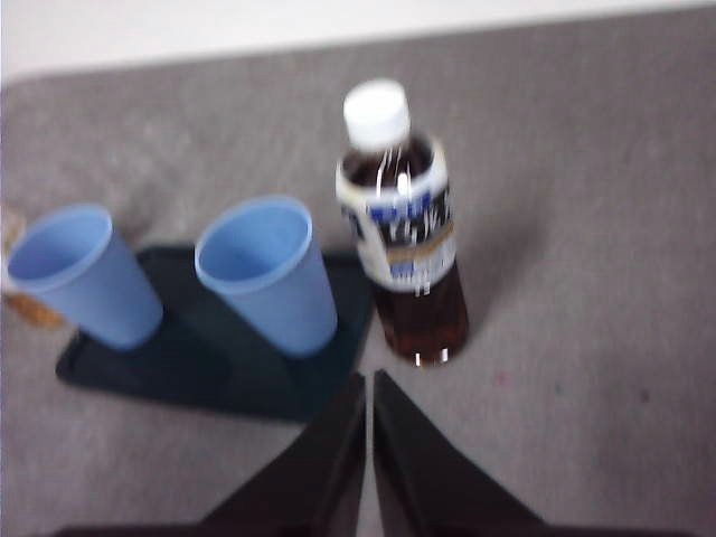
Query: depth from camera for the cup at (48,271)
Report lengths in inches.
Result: 15.9
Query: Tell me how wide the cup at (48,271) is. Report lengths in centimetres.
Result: 7.5
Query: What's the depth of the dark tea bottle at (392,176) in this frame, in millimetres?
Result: 250
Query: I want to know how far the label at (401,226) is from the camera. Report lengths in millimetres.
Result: 262
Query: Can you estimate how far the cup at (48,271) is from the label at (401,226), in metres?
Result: 0.306
